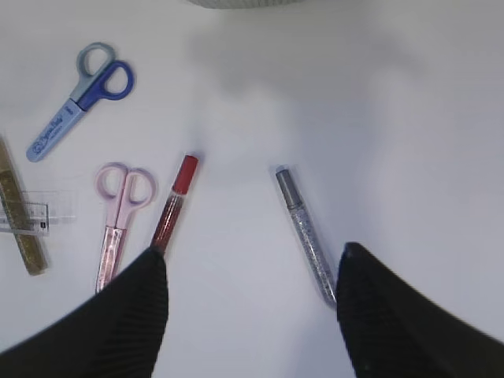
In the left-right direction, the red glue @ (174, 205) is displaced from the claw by 6.2 cm to the left.
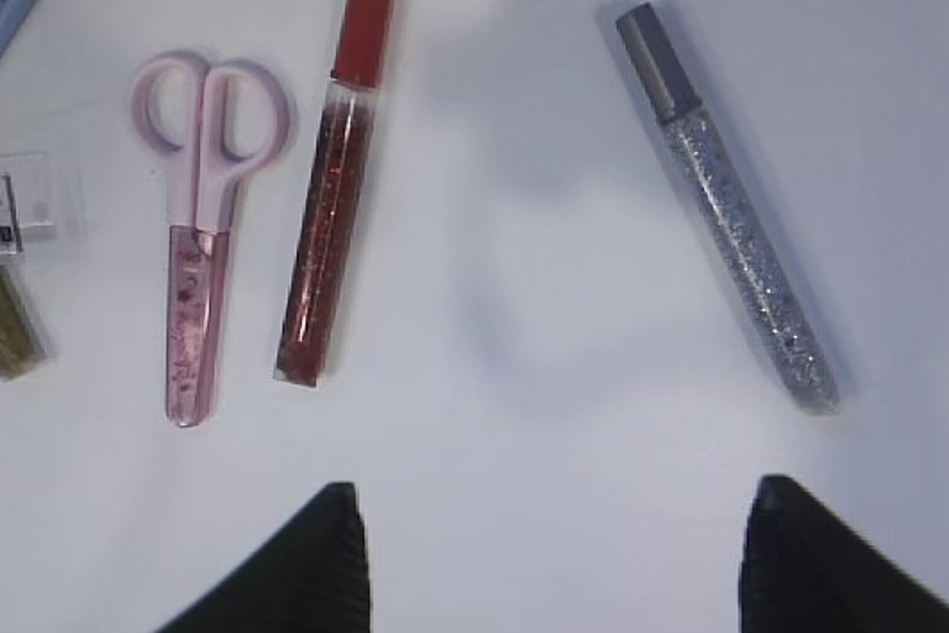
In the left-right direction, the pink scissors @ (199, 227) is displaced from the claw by 11.1 cm to the left.
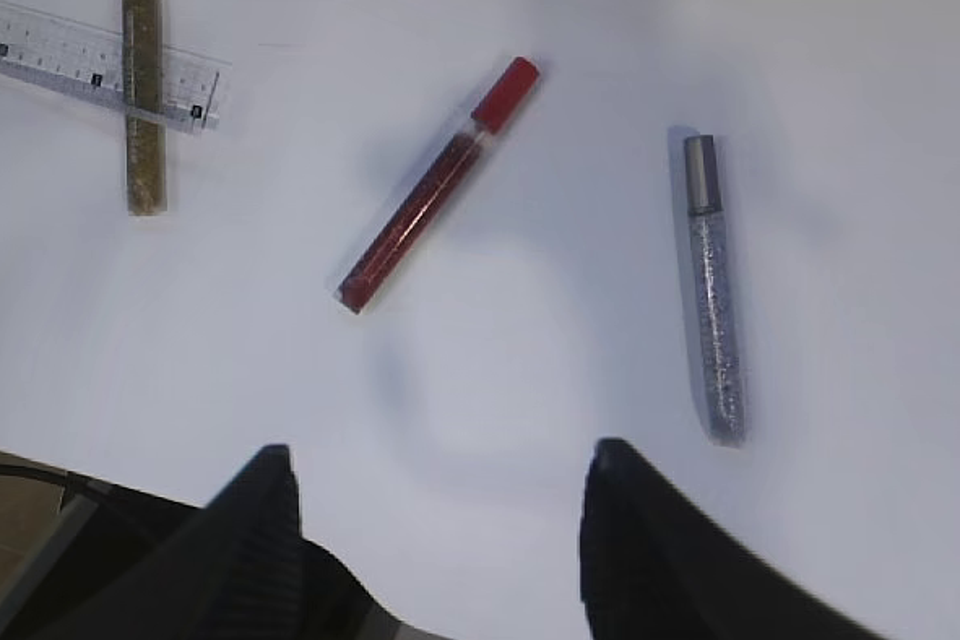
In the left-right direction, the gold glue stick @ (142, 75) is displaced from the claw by 12.3 cm to the left.
